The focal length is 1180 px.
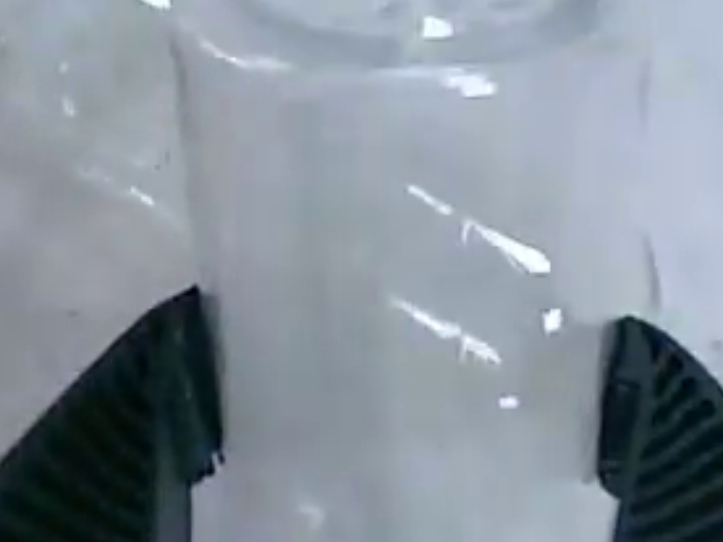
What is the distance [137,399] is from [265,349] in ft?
0.084

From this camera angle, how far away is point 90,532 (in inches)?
4.08

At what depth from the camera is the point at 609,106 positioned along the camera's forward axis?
7.74 inches

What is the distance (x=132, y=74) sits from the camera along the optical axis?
0.211m

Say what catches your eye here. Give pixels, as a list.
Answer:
- clear bottle [404,121]

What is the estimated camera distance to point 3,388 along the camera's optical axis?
20.2 centimetres

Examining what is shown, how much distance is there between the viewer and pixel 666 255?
0.633 feet

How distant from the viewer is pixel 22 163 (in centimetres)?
21.0

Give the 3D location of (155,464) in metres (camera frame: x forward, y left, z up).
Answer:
(0.114, 0.019, -0.018)

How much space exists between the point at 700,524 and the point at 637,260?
9.4cm

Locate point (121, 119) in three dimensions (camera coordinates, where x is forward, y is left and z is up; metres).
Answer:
(0.209, 0.042, 0.027)

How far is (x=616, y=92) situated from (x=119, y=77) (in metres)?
0.087

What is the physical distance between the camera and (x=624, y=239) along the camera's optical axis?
0.633ft

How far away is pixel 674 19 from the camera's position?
0.201 m
